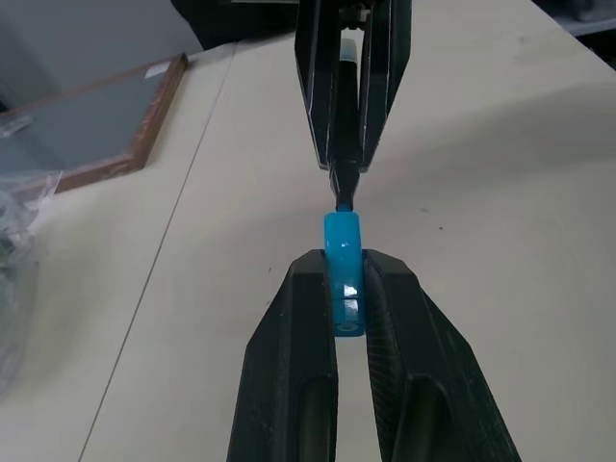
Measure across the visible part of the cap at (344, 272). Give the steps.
Actual span ≈ 3.3 cm
Endpoints: (340, 210), (349, 336)
Span in the image = √((349 − 340)² + (336 − 210)²) = 126 px
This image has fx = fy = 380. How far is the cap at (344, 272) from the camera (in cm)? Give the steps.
Depth = focal length × actual span ÷ span in the image = 380 × 3.3 ÷ 126 = 10.0 cm
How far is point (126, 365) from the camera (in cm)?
23.6
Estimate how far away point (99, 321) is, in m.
0.267
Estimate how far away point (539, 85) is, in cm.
31.0
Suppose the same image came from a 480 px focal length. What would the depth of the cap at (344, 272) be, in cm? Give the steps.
Depth = focal length × actual span ÷ span in the image = 480 × 3.3 ÷ 126 = 12.6 cm
